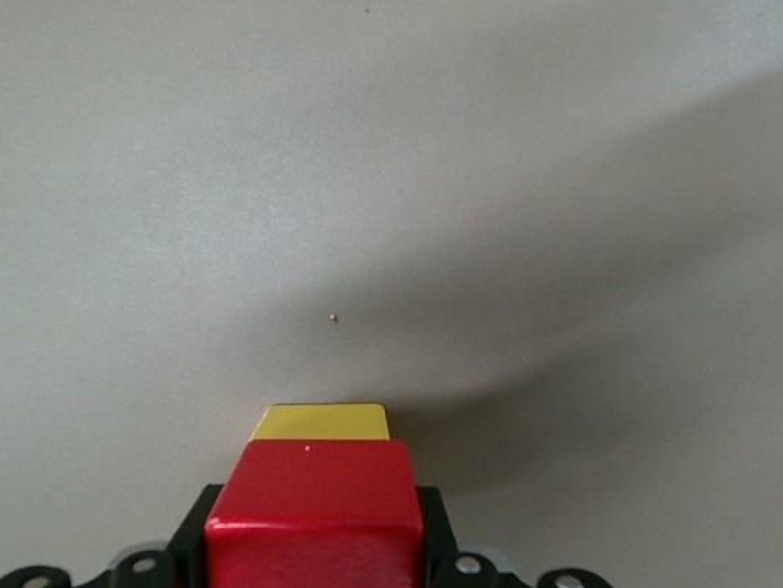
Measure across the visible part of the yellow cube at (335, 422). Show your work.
Actual size: about 5.0 cm
Endpoints: (258, 422), (387, 422)
Apparent size = 387 - 258 = 129 px
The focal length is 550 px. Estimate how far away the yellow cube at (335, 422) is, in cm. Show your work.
Distance = focal length * actual size / apparent size = 550 * 5.0 / 129 = 21.3 cm
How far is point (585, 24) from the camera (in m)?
0.22
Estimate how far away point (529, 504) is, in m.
0.24
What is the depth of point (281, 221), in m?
0.23
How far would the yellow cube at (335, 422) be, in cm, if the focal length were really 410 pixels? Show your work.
Distance = focal length * actual size / apparent size = 410 * 5.0 / 129 = 15.9 cm
